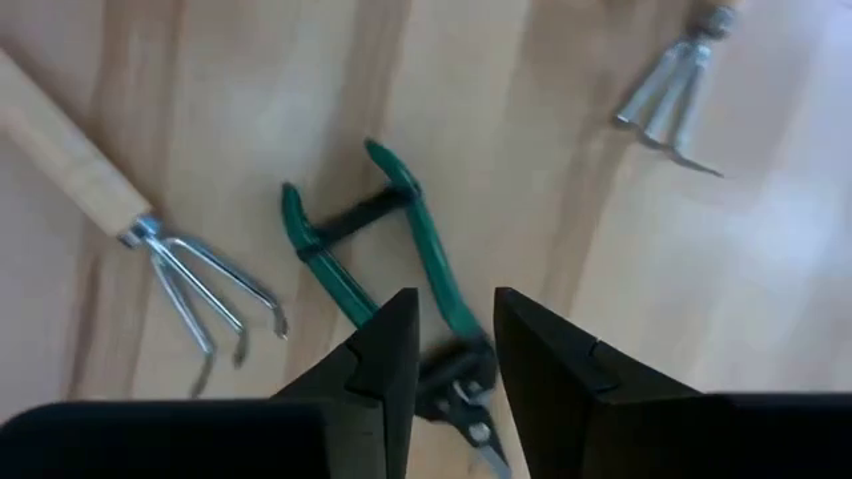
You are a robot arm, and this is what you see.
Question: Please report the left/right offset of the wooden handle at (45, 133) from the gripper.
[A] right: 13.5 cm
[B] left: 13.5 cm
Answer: B

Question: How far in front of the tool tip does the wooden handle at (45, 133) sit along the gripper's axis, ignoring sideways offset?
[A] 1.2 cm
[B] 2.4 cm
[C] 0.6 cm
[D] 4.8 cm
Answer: D

